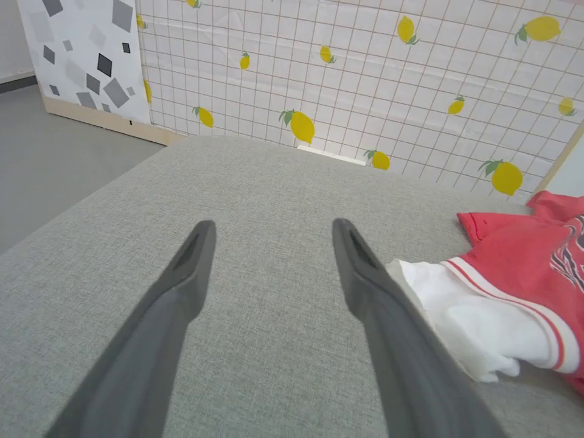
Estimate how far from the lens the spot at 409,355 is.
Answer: 6.4 centimetres.
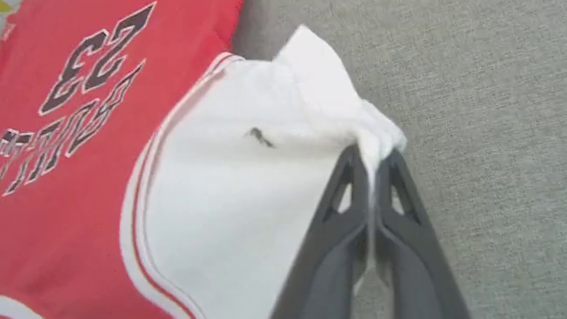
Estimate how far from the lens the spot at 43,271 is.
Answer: 23.0 centimetres.
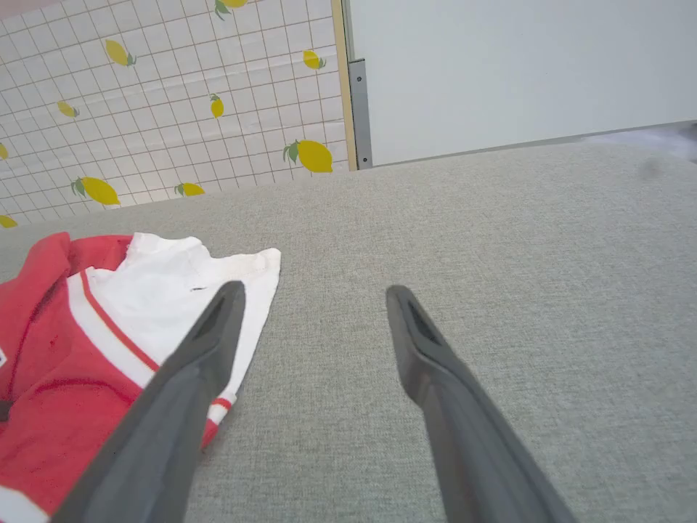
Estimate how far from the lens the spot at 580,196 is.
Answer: 31.5 centimetres.
